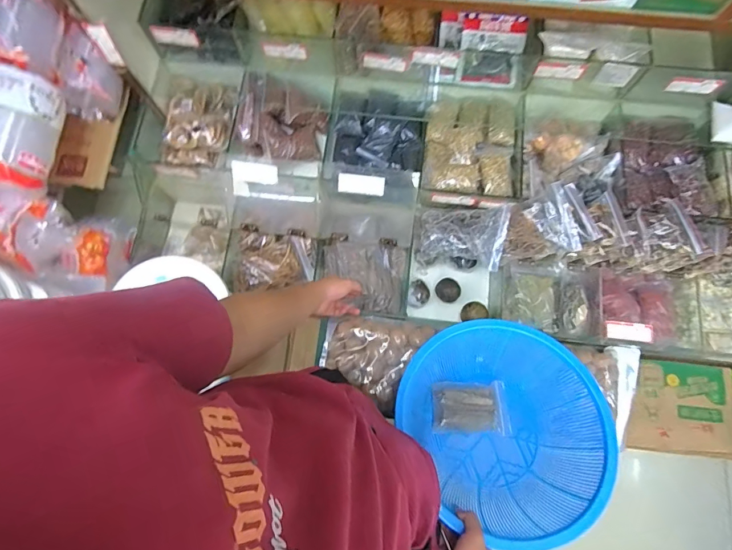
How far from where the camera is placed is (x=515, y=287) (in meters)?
0.851

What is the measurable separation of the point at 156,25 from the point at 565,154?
0.864 metres

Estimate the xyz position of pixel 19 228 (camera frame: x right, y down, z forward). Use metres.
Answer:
(-0.582, -0.078, 0.681)

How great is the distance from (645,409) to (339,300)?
66.3 cm

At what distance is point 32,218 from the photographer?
68.6cm

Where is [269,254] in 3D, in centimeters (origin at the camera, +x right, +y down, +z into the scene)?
(-21.2, -4.6, 89.5)

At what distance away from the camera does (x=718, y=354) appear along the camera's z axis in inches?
30.96

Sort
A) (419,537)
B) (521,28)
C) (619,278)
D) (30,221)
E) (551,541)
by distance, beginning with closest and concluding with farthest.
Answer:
(419,537), (551,541), (30,221), (521,28), (619,278)

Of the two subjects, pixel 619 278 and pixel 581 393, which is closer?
pixel 581 393

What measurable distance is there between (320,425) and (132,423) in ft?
0.685

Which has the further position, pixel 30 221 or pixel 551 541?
pixel 30 221

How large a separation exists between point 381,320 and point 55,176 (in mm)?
713

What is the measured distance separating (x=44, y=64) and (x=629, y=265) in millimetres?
1156

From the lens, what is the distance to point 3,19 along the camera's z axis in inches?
25.94

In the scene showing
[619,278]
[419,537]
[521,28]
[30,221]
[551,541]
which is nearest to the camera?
[419,537]

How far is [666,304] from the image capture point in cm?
83.7

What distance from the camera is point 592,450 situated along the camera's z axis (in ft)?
2.176

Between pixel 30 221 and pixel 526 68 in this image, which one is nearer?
pixel 30 221

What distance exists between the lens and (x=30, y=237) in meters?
0.695

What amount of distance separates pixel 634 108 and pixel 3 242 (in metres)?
1.176

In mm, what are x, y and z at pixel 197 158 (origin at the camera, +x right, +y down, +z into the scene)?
(-370, -257, 891)

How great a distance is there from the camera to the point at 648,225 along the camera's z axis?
76.6 cm

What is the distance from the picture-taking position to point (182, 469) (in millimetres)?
236
